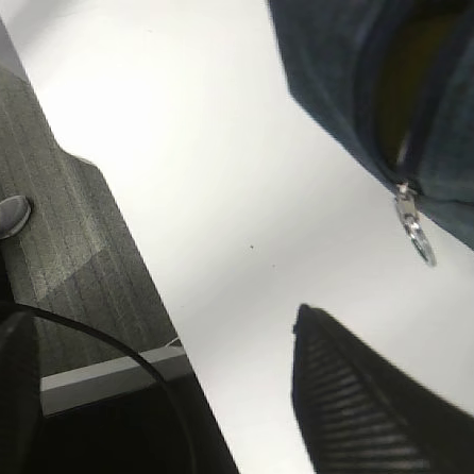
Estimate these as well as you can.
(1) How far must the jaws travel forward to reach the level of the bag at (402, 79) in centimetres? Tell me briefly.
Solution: Estimated 7.1 cm.
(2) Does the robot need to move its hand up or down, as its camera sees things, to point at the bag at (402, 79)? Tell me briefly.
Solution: It has to go up to point at the bag at (402, 79).
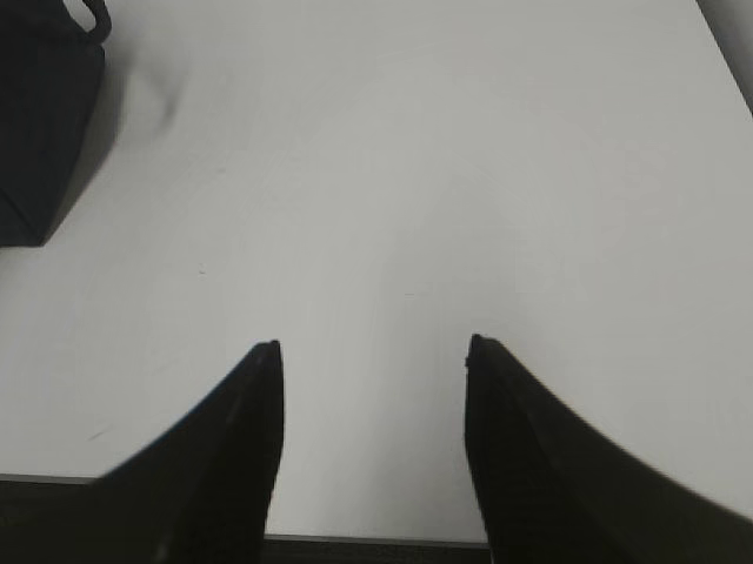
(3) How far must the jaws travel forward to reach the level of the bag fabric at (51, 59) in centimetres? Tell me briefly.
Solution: Estimated 37.2 cm.
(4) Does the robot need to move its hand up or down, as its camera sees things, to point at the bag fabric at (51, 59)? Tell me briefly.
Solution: It has to go up to point at the bag fabric at (51, 59).
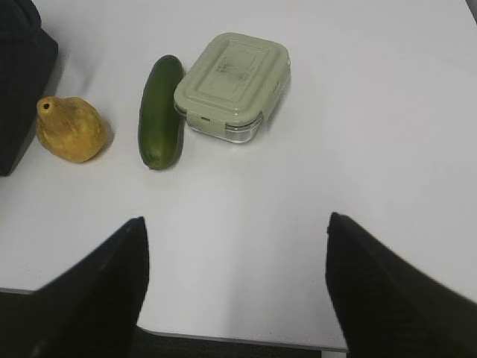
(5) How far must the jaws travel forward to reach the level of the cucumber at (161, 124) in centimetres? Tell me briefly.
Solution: Estimated 29.3 cm.
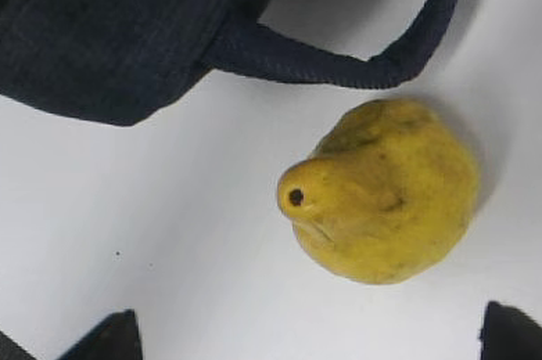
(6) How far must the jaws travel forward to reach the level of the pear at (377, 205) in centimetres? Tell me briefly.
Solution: Estimated 11.0 cm.
